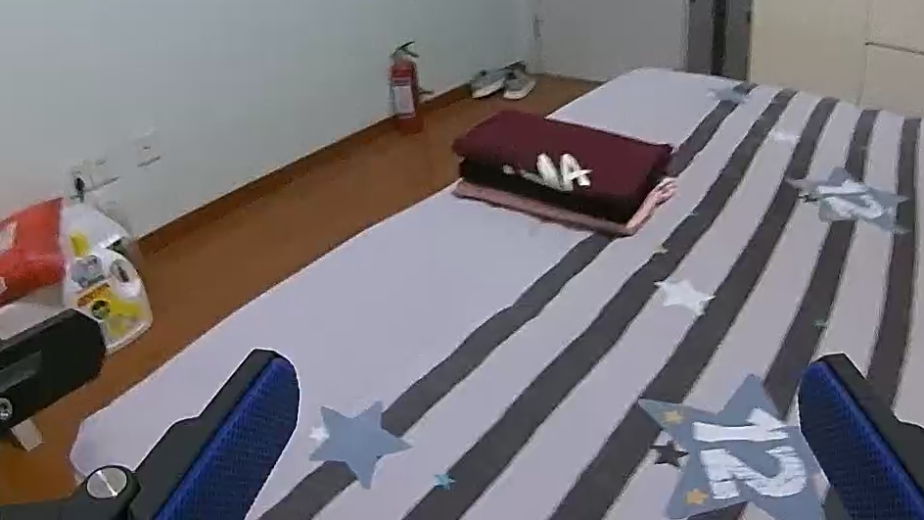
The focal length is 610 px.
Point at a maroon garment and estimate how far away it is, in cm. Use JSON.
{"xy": [574, 166], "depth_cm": 85.2}
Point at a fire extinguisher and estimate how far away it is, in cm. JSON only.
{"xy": [405, 65], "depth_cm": 234.9}
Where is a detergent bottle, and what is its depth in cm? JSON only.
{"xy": [106, 286], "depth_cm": 117.3}
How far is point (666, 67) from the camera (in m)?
2.700
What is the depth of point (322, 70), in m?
2.099
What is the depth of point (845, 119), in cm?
118.0
